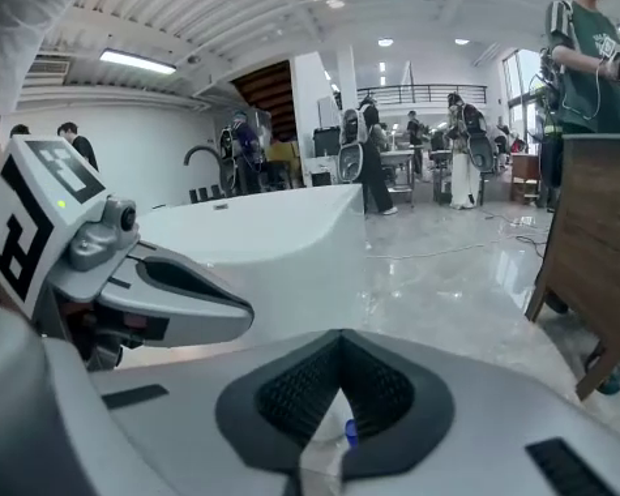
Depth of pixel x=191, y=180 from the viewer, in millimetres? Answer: Roughly 4102 mm
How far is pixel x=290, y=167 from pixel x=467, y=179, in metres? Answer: Roughly 2.689 m
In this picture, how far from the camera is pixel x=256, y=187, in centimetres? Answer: Roughly 271.3 cm
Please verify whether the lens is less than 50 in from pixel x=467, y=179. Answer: Nope
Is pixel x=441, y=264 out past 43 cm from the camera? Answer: Yep
